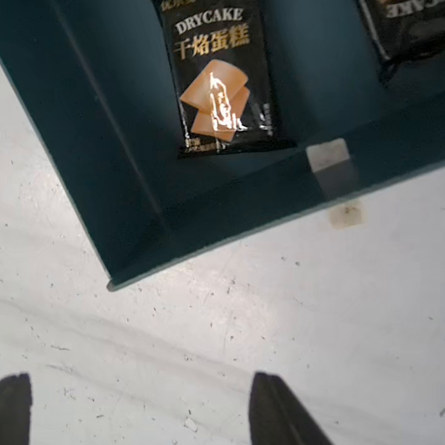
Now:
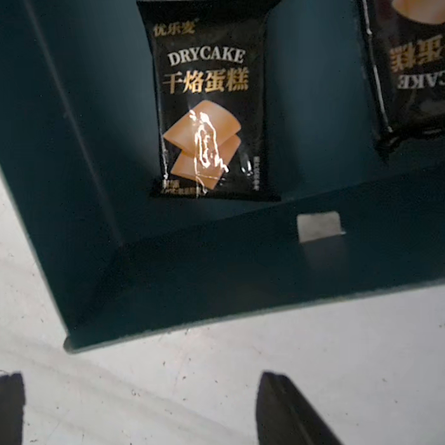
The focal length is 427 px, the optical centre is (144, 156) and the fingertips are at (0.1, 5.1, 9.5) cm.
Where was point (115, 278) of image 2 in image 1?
[151, 234]
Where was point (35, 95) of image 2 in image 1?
[67, 80]
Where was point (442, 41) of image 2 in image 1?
out of view
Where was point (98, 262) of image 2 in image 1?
[137, 226]
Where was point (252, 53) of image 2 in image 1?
[249, 10]
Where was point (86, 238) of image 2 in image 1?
[122, 202]
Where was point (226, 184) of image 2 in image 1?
[243, 134]
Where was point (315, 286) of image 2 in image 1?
[321, 204]
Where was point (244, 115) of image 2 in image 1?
[249, 67]
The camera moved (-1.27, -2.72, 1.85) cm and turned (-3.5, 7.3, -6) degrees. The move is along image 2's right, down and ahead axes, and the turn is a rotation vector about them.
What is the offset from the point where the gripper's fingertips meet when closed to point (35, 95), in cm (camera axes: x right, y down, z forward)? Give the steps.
Same point in image 1: (67, 80)
Lens distortion: small
With the camera's turn undone = (67, 80) rotated by (3.5, -7.3, 6) degrees = (18, 39)
Parallax in y = 39 − 95 = -56 px
Pixels from centre = 39 − 156 = -117 px
Depth = (focal length × move down − pixels from centre × move ahead) / parallax = (427 × (-2.72) − (-117) × 1.85) / (-56) = (-1161.44 − (-216.45)) / (-56) = -944.99 / (-56) = 16.9 cm
Right of the camera ≈ -4.3 cm
Down from the camera ≈ -2.2 cm
From the fingertips = (right, down, depth) − fingertips = (-4.3, -2.2, 16.9) − (0.1, 5.1, 9.5) = (-4.4, -7.3, 7.4) cm
Between the fingers? no
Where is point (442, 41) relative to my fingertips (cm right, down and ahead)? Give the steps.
Same point in image 1: out of view, so can't triangulate
Depth by eye ≈ 14.4 cm
Right of the camera ≈ 10.1 cm
Down from the camera ≈ -3.6 cm
From the fingertips = (right, down, depth) − fingertips = (10.1, -3.6, 14.4) − (0.1, 5.1, 9.5) = (10.0, -8.7, 4.9) cm
Between the fingers? no
